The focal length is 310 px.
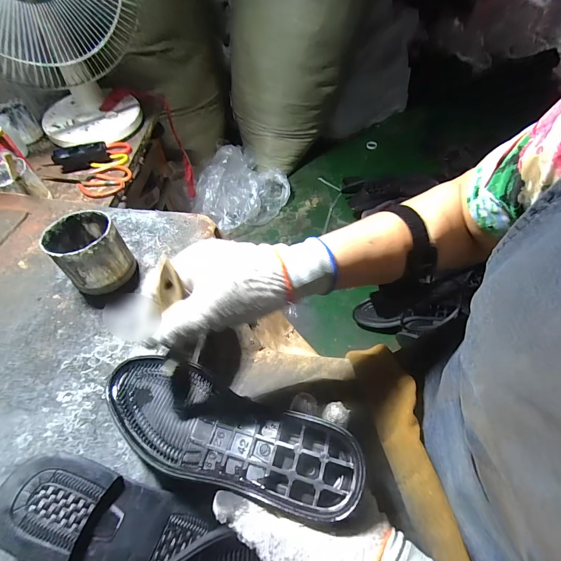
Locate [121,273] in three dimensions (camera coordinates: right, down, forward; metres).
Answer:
(-0.229, -0.010, 0.438)

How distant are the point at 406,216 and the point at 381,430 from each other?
0.24 m

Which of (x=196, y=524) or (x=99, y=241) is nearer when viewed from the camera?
(x=196, y=524)

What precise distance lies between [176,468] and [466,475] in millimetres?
257

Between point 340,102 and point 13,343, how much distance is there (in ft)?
5.13

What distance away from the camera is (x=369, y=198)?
123.9cm

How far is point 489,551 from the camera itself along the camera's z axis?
25.1cm

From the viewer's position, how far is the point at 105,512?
11.08 inches

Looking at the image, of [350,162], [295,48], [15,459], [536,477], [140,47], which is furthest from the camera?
[350,162]

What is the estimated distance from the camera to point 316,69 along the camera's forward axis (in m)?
1.13

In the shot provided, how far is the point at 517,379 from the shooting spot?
0.597 ft

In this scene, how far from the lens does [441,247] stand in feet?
1.02

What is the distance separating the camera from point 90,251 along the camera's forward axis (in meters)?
0.39

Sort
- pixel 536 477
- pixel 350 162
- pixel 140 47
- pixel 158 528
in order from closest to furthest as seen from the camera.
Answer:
pixel 536 477
pixel 158 528
pixel 140 47
pixel 350 162

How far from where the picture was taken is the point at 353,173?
5.535 ft

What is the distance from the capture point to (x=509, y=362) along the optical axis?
0.19m

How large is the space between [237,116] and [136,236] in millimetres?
1246

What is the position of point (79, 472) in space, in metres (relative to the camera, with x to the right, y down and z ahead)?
(-0.188, 0.180, 0.286)

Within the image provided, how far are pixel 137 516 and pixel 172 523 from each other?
33mm

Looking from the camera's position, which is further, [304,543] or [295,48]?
[295,48]

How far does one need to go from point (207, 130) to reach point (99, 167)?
2.668ft

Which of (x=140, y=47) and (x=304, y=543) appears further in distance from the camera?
(x=140, y=47)

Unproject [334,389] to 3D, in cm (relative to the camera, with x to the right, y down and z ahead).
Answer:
(6.8, 13.6, 38.0)
